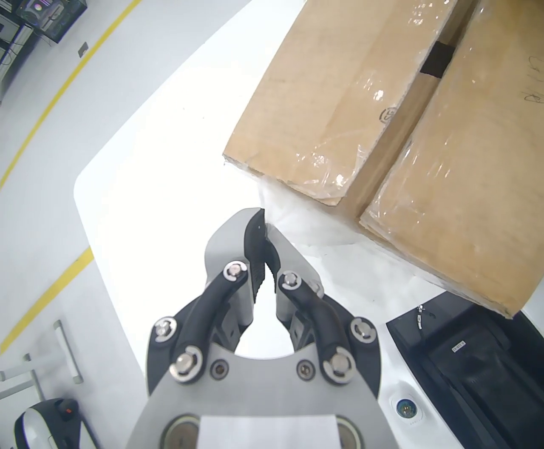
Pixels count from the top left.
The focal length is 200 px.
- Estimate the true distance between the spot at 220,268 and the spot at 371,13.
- 199mm.
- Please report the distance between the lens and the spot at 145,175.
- 417mm.
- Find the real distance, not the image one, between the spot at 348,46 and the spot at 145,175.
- 418mm.
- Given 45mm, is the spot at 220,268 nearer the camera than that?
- No.
